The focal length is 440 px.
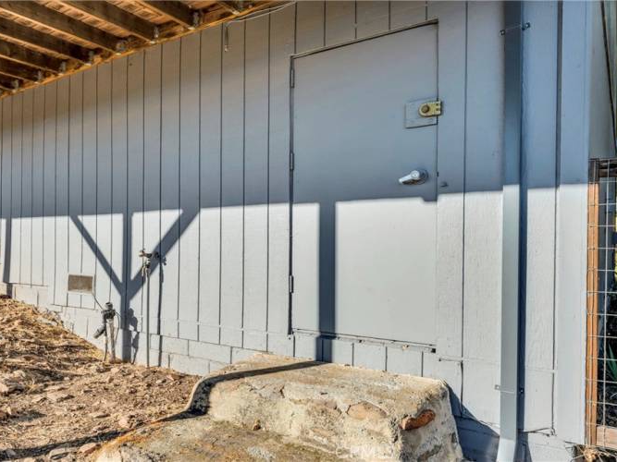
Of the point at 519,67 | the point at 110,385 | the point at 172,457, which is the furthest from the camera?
the point at 110,385

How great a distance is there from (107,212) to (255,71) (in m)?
2.01

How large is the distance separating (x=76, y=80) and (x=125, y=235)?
1788 millimetres

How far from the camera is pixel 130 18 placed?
11.3 feet

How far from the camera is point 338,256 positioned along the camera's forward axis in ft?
9.33

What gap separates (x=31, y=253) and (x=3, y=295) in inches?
31.1

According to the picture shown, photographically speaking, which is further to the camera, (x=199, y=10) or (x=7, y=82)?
(x=7, y=82)

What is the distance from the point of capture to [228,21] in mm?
3360

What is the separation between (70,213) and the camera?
444 centimetres

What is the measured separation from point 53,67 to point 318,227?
3405 mm

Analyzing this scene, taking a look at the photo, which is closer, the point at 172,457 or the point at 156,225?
the point at 172,457

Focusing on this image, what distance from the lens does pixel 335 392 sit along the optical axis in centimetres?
222

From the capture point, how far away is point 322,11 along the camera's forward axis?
9.65 ft

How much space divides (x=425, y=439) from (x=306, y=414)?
0.56 m

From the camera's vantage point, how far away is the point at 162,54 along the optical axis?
378 centimetres

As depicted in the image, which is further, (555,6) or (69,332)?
(69,332)

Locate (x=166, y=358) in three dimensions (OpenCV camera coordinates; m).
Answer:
(-1.20, 1.08, 3.70)

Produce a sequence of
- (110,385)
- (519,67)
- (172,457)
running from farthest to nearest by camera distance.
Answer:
(110,385) > (519,67) > (172,457)

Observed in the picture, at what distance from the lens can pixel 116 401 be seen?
2983 millimetres

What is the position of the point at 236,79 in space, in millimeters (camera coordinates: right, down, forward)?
(-547, -1151, 3329)

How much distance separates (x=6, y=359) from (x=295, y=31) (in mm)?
3333

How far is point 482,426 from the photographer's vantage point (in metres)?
2.34

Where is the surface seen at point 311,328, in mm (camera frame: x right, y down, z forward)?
(17, 649, 2937)
